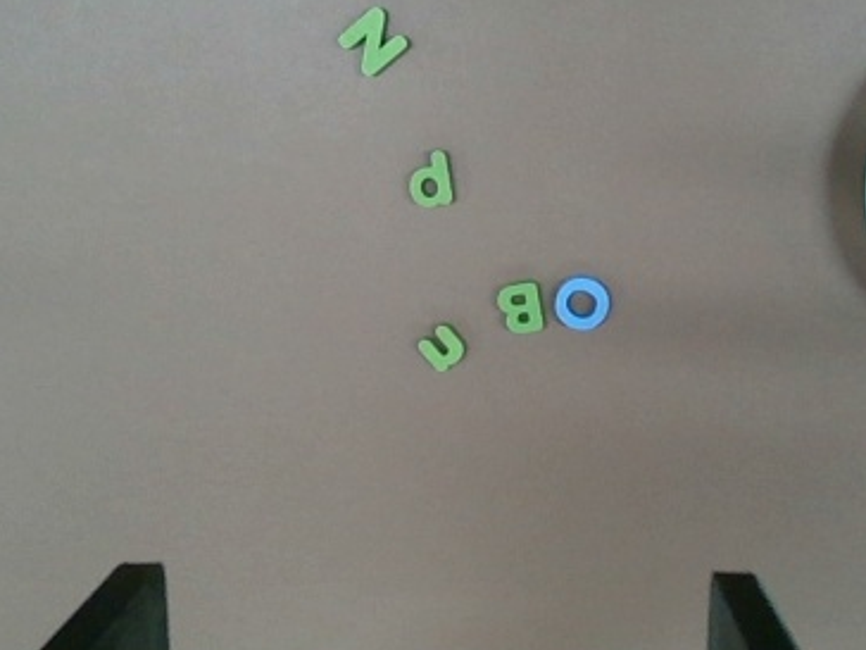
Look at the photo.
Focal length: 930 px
Where does the small green letter at (519, 298) lie vertically with respect to the gripper's line of approach, according to the wrist camera? Give it in millimeters. Answer: 7 mm up
Which side would I find the small green letter at (519, 298) on relative to my fingers, left or right? Answer: right
fingertips to the small green letter at (519, 298), forward component along the gripper's pointing direction only? Give it in millimeters. Answer: approximately 406 mm
